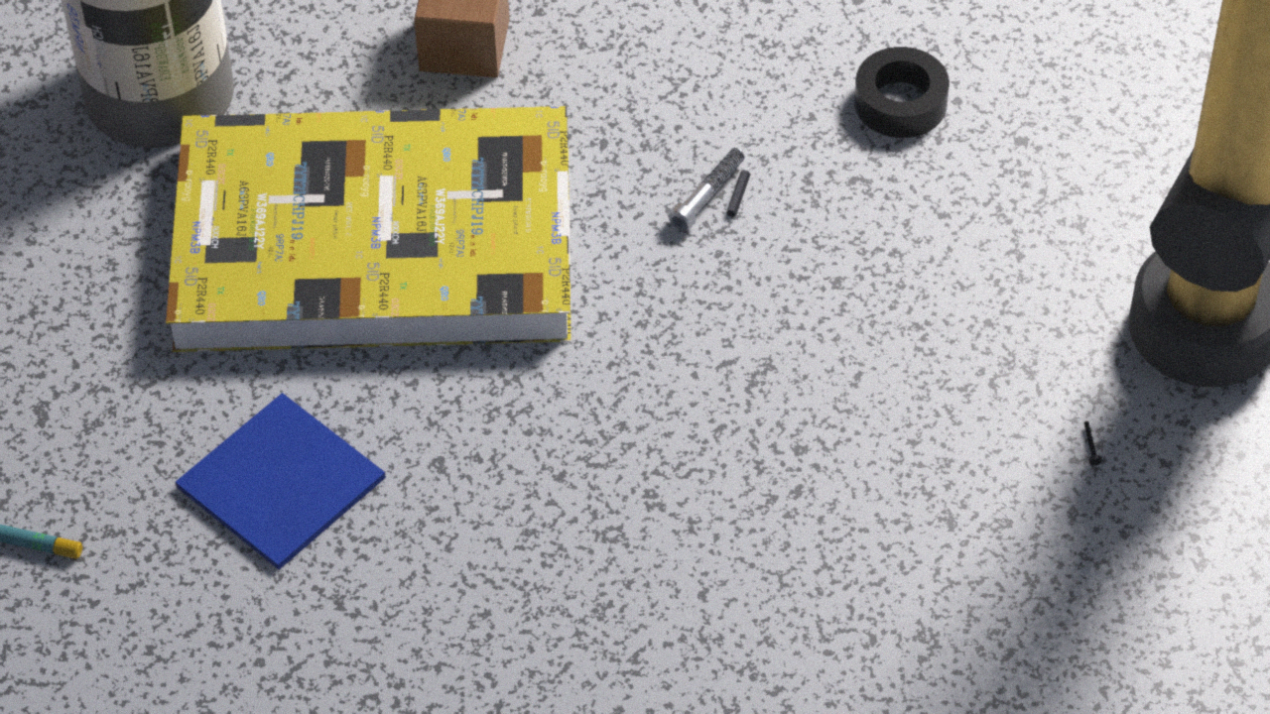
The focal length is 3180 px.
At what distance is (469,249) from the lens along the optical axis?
175.6 centimetres

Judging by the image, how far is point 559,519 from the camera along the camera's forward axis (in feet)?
5.508

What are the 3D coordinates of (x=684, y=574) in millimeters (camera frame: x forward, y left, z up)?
(1657, -26, -114)

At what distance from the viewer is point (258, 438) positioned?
1.706m

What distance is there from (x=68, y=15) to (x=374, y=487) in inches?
12.88

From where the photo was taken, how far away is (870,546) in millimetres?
1666

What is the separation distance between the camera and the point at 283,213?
1.773 meters

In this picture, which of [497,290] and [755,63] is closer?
[497,290]

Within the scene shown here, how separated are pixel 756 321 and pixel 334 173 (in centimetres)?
25.3

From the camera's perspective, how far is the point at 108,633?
1639 mm

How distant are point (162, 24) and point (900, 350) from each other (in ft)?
1.465

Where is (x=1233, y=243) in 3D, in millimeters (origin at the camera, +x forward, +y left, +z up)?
(1631, -307, 58)

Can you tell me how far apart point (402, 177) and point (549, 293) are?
0.390ft

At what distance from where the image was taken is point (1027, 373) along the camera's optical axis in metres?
1.733

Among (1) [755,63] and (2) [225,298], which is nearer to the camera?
(2) [225,298]

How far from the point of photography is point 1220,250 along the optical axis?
1639mm

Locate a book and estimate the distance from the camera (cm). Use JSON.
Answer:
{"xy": [371, 229], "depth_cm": 176.5}
